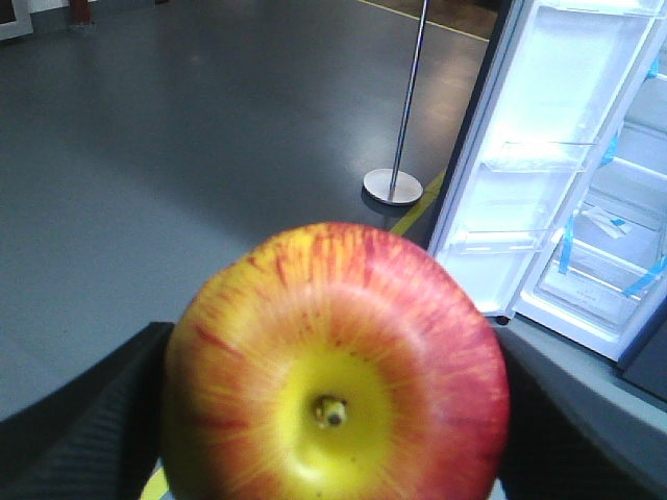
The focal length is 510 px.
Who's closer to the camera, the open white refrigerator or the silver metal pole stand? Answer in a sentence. The open white refrigerator is nearer.
